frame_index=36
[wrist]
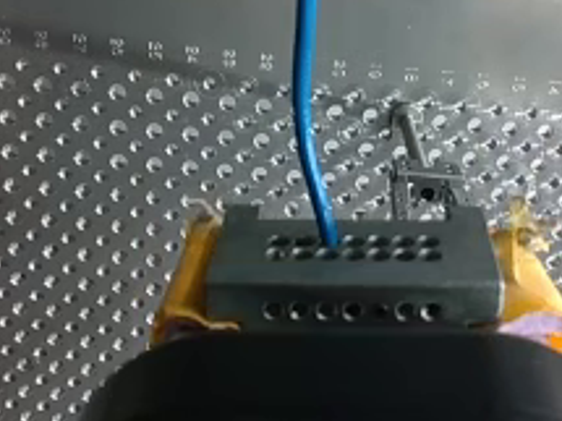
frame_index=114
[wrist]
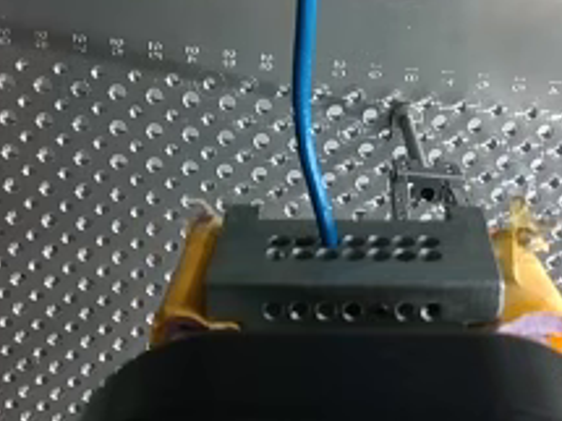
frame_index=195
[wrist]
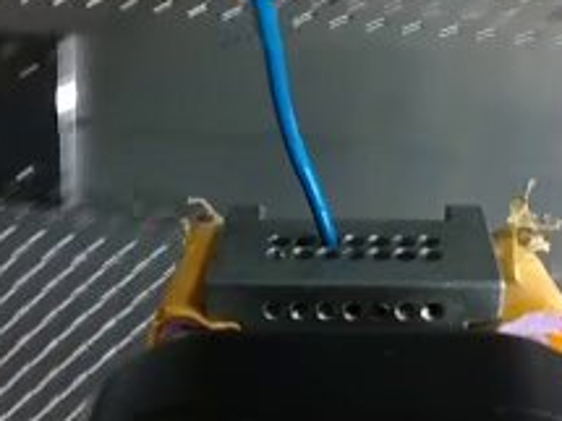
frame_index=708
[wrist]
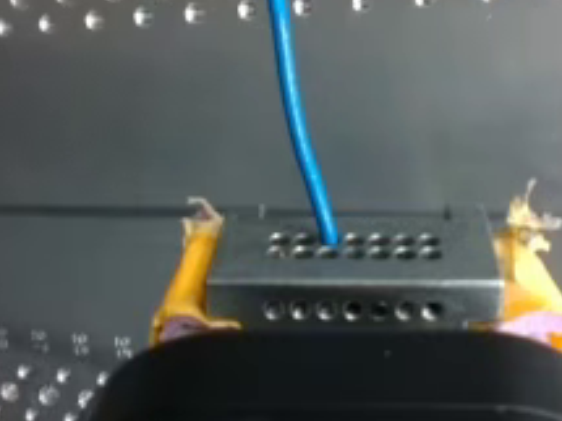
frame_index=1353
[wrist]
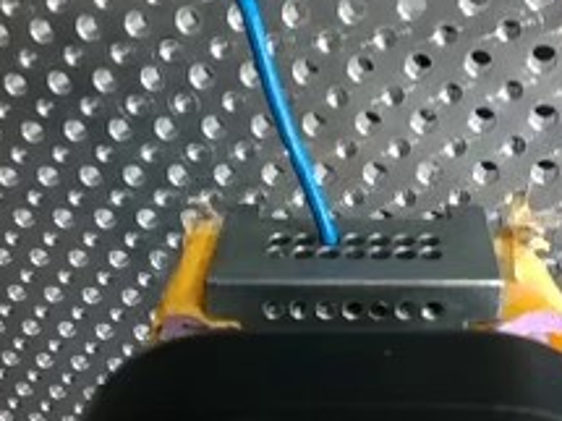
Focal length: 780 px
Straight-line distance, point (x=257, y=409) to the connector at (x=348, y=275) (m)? It comes to 0.041 metres.
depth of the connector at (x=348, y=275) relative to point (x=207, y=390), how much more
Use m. It's 0.036 metres deeper.
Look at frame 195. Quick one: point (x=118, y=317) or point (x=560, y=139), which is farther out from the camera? The farther one is point (x=118, y=317).
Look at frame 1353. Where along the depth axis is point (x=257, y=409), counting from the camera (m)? Its depth is about 0.078 metres.
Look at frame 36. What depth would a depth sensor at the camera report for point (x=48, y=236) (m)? It's 0.477 metres away.
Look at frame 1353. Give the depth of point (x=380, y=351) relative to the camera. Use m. 0.084 metres.
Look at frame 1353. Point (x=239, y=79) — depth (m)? 0.283 metres or so.
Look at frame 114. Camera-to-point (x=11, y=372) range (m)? Estimated at 0.516 metres.
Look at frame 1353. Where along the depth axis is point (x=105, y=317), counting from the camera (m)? Maybe 0.370 metres.
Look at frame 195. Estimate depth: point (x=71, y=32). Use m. About 0.459 metres.
